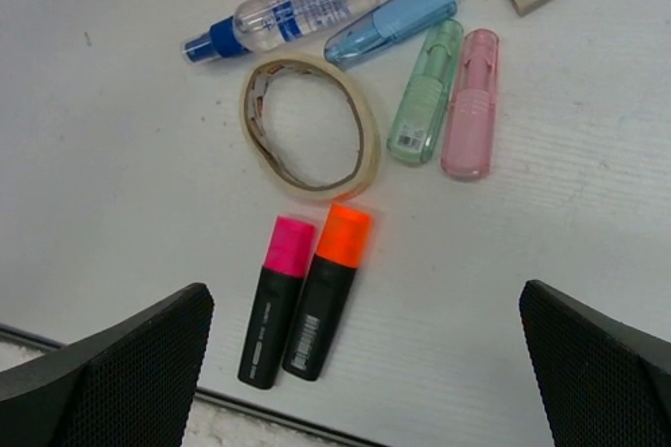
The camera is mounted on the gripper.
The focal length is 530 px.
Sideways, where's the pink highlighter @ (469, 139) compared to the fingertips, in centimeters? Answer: 5.6 to the right
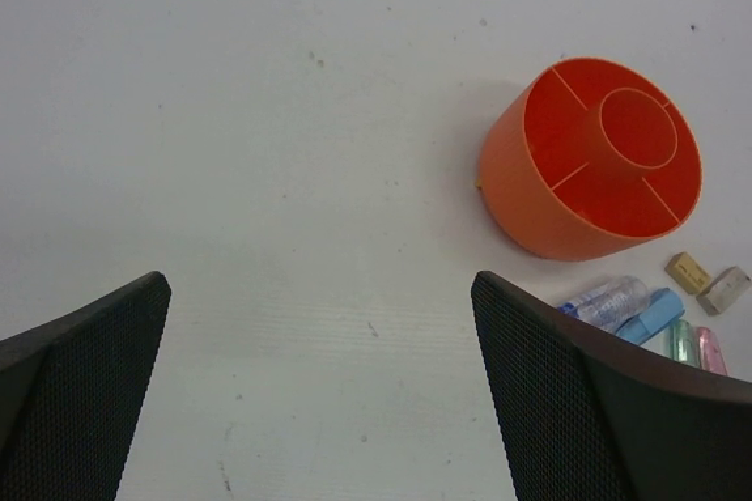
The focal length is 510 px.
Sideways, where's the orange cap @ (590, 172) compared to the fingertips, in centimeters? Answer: 18.6 to the right
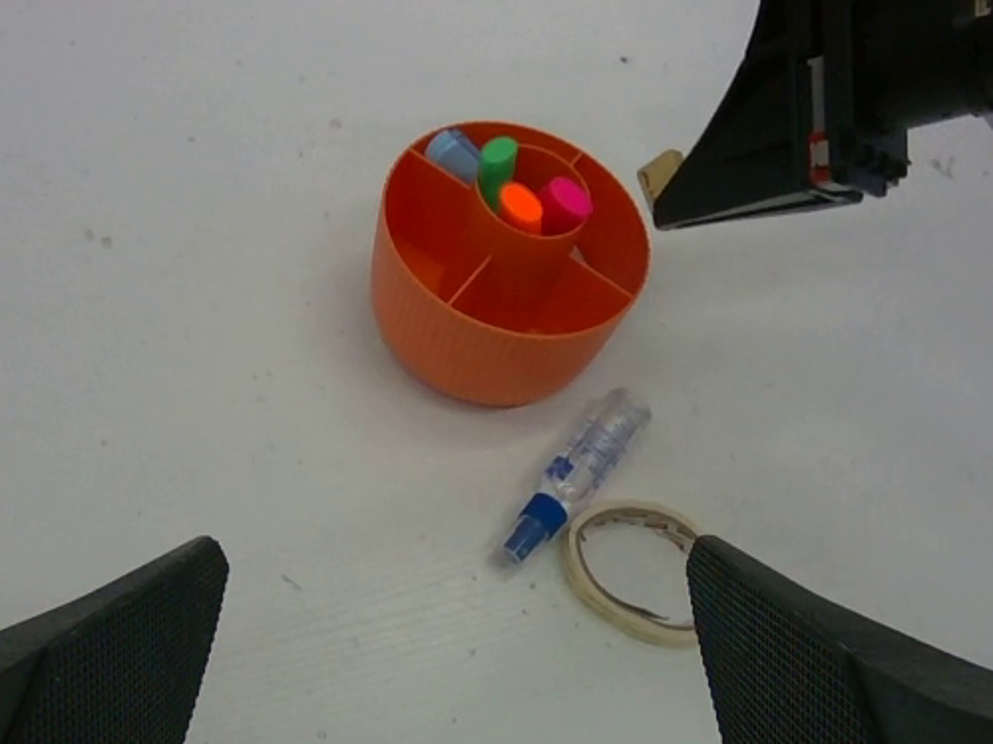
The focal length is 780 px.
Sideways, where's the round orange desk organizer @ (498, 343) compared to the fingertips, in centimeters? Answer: 1.4 to the right
